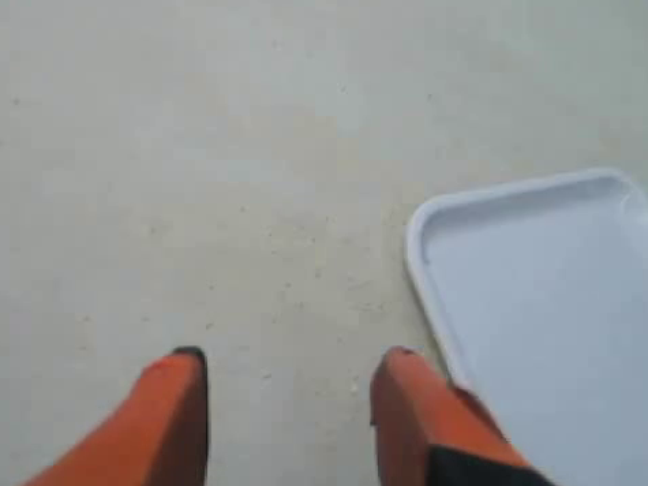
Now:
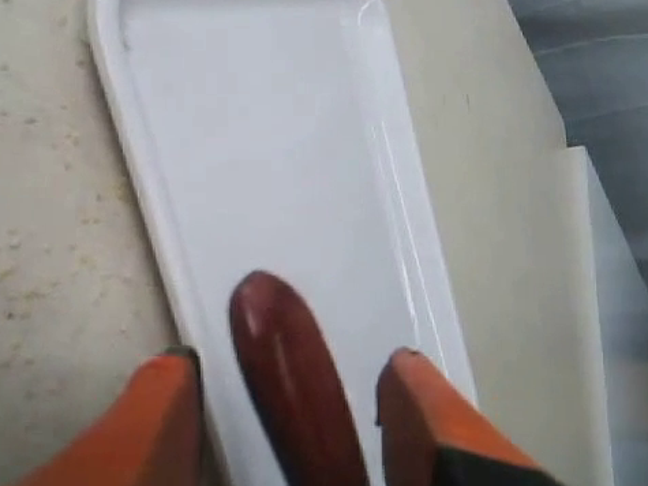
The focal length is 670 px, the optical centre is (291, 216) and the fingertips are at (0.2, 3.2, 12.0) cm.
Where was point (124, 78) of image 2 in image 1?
[426, 280]
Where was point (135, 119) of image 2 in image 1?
[430, 300]
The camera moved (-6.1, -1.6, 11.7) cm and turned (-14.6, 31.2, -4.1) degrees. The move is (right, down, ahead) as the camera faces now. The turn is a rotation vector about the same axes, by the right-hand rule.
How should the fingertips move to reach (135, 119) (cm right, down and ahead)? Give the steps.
In image 1: (430, 300)
Lens distortion: small
Corrected for the turn = (430, 300) rotated by (14.6, -31.2, 4.1) degrees = (52, 120)
Shift in x = 52 − 135 = -83 px
Pixels from centre = 52 − 291 = -239 px
Depth = (focal length × move right − pixels from centre × move ahead) / shift = (670 × (-6.1) − (-239) × 11.7) / (-83) = (-4087 − (-2796.3)) / (-83) = -1290.7 / (-83) = 15.6 cm
Right of the camera = (x − centre x) × depth / focal length = (135 − 291) × 15.6 / 670 = -3.6 cm
Down from the camera = (y − centre y) × depth / focal length = (119 − 216) × 15.6 / 670 = -2.3 cm
From the fingertips = (right, down, depth) − fingertips = (-3.6, -2.3, 15.6) − (0.2, 3.2, 12.0) = (-3.8, -5.5, 3.6) cm
If I closed now, would that point be between the fingertips? no
